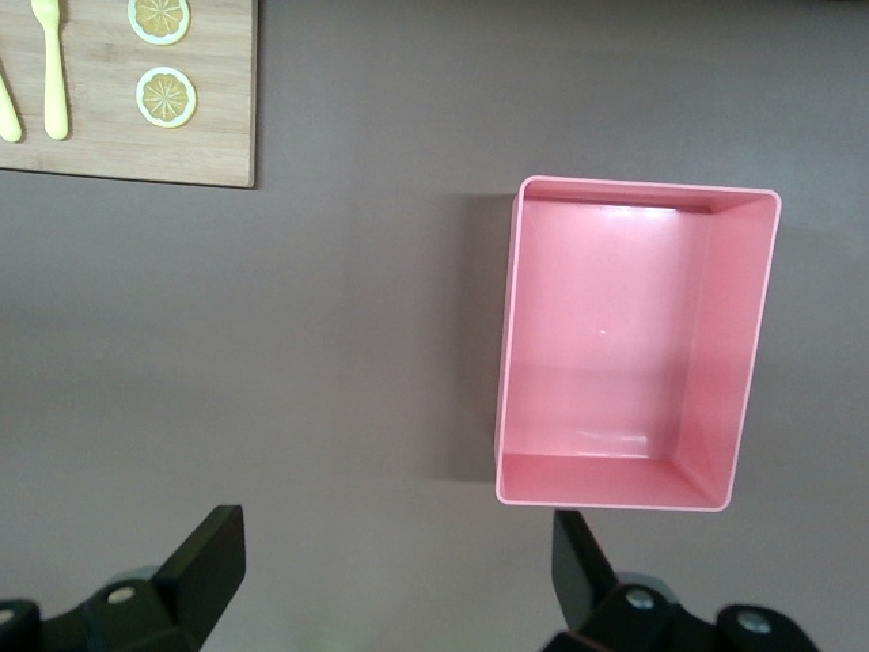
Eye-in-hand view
The bin near (505, 340) is how far from the camera?
=> 54.8 cm.
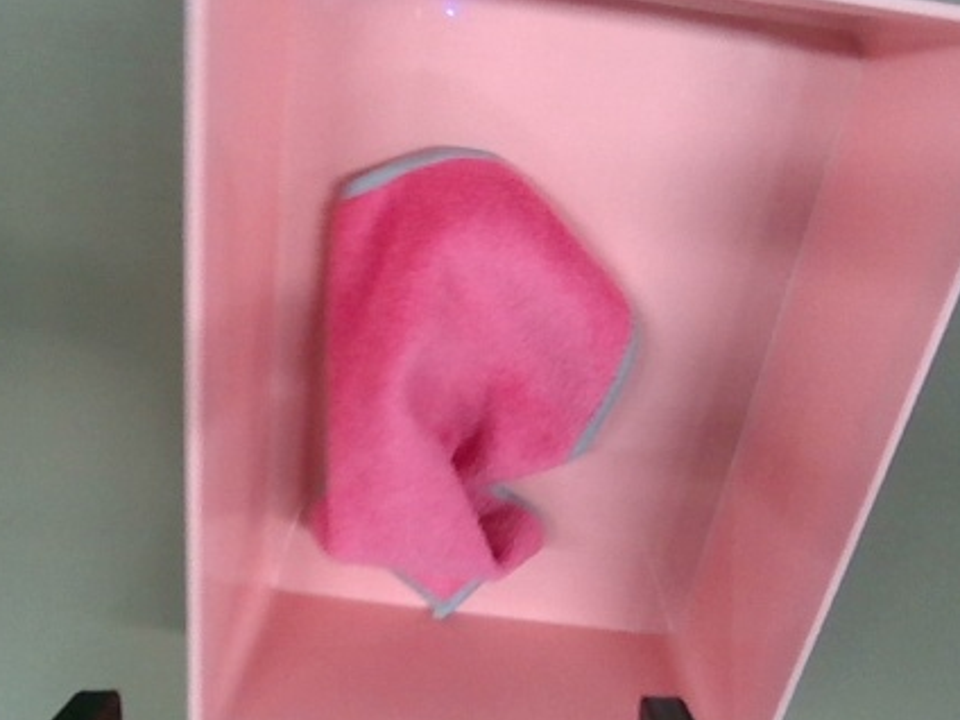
The bin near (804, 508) is how far from the camera?
=> 35.7 cm.
